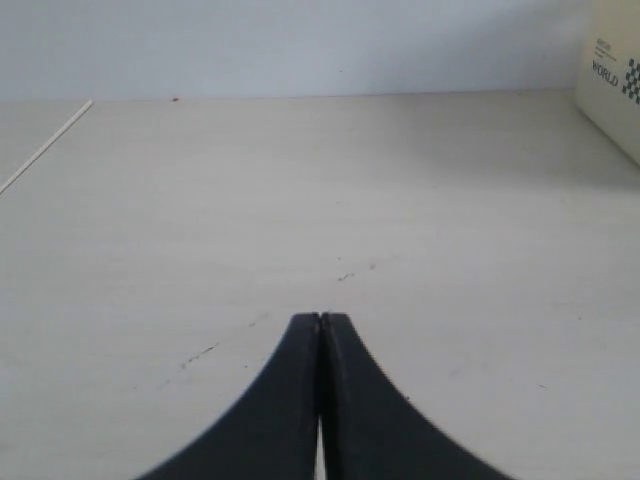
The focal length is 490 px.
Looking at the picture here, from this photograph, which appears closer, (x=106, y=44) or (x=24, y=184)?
(x=24, y=184)

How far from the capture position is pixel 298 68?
0.647m

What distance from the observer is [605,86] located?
1.716 ft

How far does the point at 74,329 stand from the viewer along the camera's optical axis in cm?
35.5

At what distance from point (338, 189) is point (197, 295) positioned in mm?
179

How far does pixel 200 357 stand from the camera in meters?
0.328

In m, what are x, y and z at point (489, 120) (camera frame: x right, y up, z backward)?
(0.203, 0.115, -0.587)

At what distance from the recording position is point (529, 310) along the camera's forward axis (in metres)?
0.345

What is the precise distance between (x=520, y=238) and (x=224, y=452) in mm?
388

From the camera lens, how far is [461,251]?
39.9 cm

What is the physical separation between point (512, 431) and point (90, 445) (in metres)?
0.237

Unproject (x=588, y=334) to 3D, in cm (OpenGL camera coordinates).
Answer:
(17.7, -7.7, -32.7)

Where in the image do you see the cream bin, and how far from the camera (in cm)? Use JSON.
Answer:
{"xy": [612, 95], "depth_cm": 51.1}

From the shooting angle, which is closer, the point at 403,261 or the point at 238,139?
the point at 403,261

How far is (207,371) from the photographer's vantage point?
0.319m

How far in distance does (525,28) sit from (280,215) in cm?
39.8

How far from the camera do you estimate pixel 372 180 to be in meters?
0.493

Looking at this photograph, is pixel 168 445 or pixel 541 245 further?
pixel 541 245

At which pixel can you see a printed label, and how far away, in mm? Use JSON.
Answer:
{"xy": [612, 68], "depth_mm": 507}
